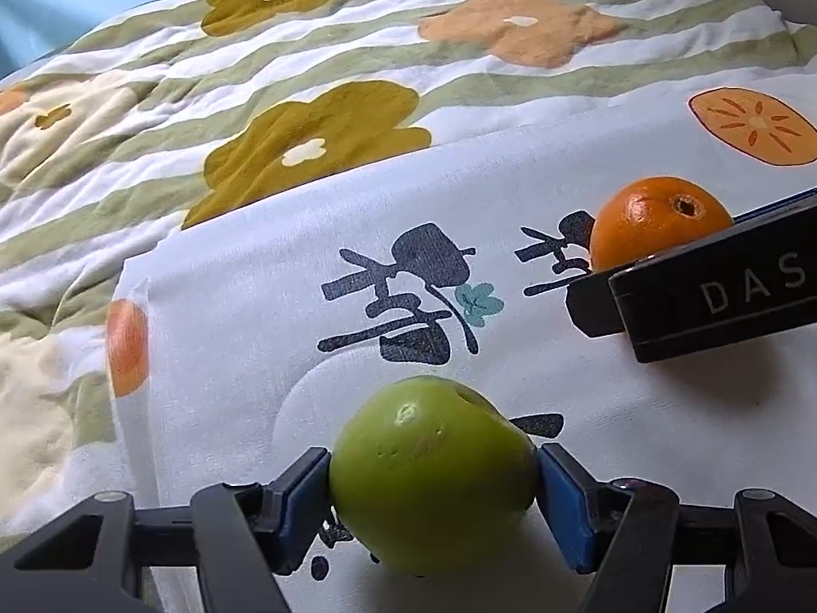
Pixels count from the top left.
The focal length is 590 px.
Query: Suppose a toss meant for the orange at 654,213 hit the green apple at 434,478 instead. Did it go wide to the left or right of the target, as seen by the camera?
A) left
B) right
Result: A
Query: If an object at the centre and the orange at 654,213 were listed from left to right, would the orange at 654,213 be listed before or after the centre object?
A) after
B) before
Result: A
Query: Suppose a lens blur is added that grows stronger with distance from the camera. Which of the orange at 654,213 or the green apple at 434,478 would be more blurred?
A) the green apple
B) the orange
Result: B
